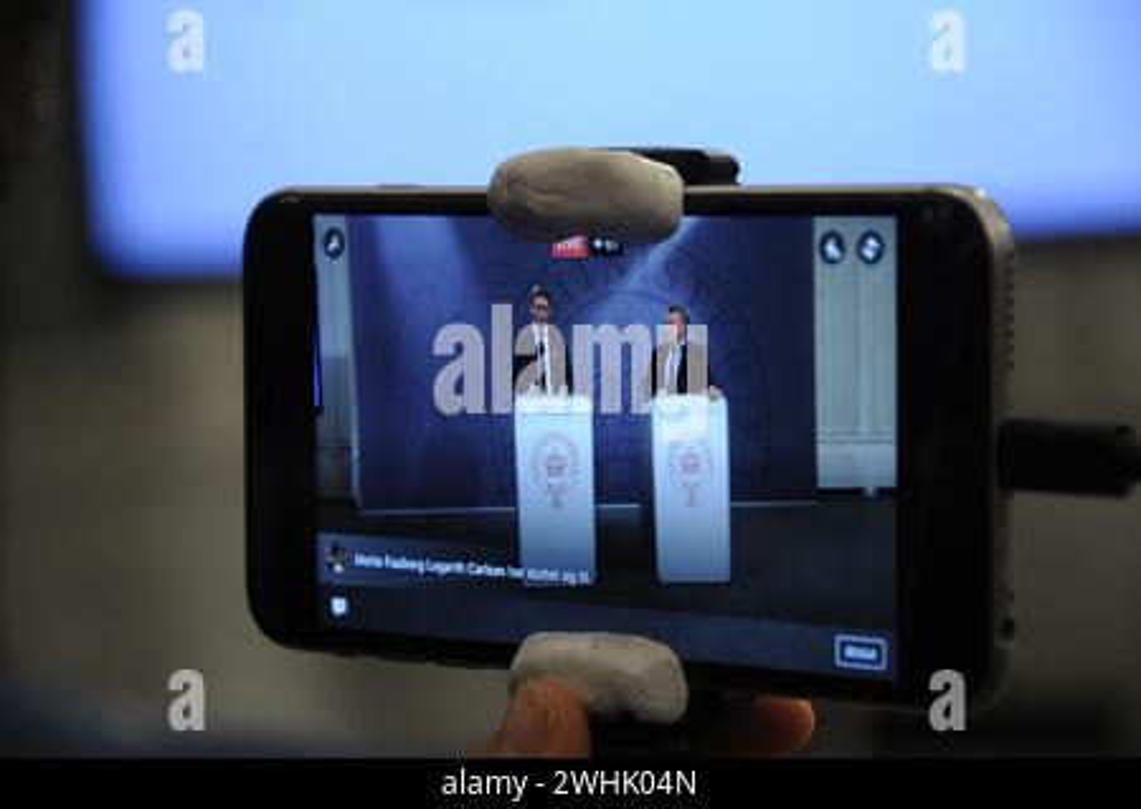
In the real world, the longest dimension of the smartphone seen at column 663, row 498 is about fourteen centimetres.
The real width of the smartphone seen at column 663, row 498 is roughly eight centimetres.
